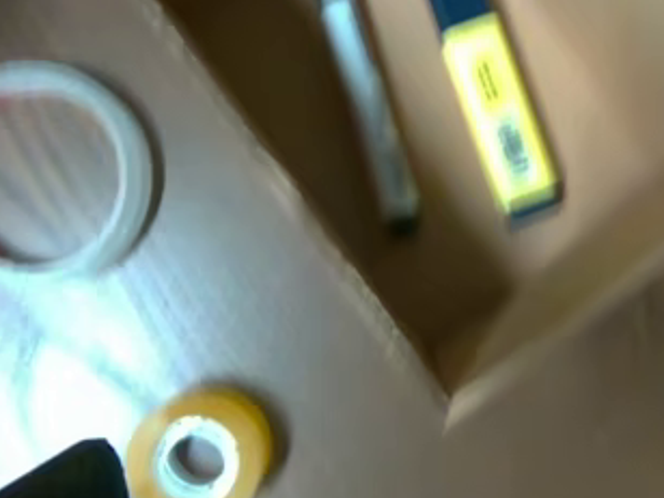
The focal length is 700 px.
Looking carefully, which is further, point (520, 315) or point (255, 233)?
point (255, 233)

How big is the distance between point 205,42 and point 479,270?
15.3 cm

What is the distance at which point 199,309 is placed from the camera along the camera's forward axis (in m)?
0.307

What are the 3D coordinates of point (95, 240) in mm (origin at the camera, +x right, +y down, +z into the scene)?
(-100, -4, 310)

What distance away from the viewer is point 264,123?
303mm

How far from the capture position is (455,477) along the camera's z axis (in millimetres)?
298

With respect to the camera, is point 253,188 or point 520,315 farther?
point 253,188

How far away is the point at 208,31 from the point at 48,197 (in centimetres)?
9.9

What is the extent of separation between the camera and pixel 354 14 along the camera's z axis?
0.289 m

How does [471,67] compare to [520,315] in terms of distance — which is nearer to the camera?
[520,315]

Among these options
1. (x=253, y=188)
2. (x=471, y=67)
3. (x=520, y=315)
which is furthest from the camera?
(x=253, y=188)

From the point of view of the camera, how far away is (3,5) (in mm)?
313

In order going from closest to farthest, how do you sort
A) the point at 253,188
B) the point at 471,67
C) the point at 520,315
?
1. the point at 520,315
2. the point at 471,67
3. the point at 253,188

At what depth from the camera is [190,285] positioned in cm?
30.7

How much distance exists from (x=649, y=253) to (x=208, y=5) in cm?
20.9

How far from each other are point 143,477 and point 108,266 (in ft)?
0.293

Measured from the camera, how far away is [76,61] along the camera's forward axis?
31.0cm

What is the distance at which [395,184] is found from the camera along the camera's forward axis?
0.950ft

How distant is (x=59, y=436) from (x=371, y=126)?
0.188 m

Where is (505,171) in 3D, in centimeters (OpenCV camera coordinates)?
(7.2, -3.2, 28.5)

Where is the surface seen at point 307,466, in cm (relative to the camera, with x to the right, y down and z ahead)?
(-1.0, 9.3, 30.4)

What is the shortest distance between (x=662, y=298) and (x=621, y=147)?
68mm

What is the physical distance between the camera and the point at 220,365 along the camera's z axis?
30.7 centimetres
